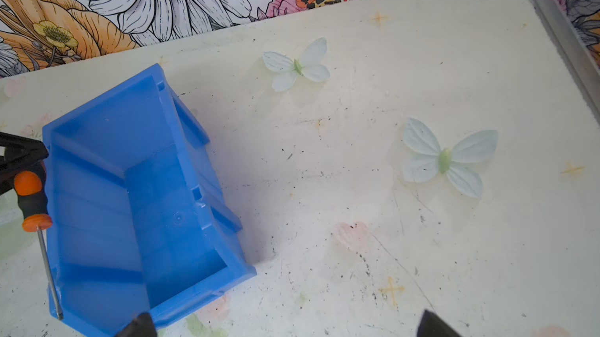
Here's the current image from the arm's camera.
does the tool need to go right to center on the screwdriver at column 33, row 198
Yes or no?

No

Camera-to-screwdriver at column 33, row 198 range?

8.8 inches

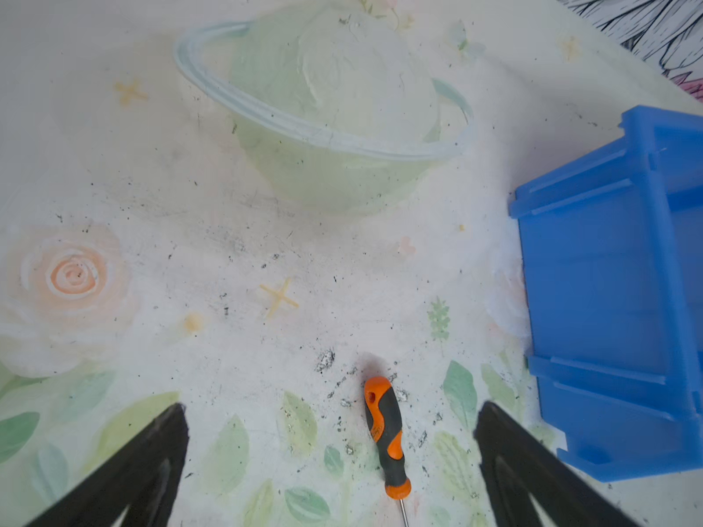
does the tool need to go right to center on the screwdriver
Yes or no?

Yes

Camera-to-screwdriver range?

8.3 inches

